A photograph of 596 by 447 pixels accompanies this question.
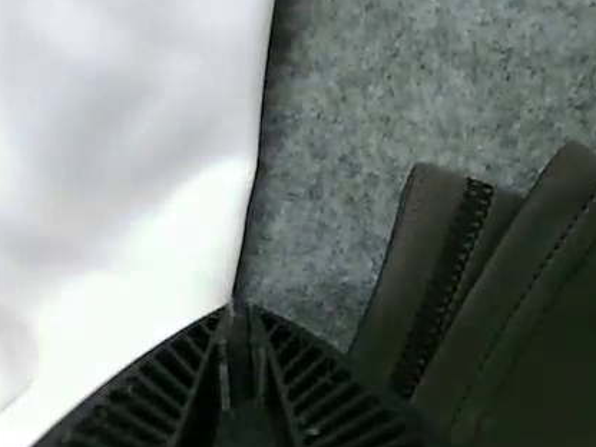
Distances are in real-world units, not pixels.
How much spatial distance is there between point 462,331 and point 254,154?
0.058 m

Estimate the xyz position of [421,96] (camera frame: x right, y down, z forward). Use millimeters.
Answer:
(29, -29, 151)

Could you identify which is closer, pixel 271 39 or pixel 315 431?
pixel 315 431

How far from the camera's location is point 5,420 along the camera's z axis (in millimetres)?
131

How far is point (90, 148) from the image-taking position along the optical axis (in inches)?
5.23

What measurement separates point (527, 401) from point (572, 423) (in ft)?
0.035

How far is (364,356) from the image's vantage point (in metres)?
0.139

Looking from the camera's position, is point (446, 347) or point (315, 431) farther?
point (446, 347)

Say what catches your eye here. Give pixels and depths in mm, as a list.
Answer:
- white shirt (49, 96): 132 mm

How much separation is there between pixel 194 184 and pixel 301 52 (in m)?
0.040

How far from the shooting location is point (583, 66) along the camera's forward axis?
0.502 feet

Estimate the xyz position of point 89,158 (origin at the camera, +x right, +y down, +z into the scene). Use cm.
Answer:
(-4.3, -1.3, 13.3)

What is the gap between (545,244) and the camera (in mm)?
143

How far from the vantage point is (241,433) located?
0.144 meters

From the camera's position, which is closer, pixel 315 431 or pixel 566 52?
pixel 315 431

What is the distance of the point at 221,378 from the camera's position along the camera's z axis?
118 mm

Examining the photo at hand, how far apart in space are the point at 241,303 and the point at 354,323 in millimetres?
26

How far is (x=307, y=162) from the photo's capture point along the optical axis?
148mm
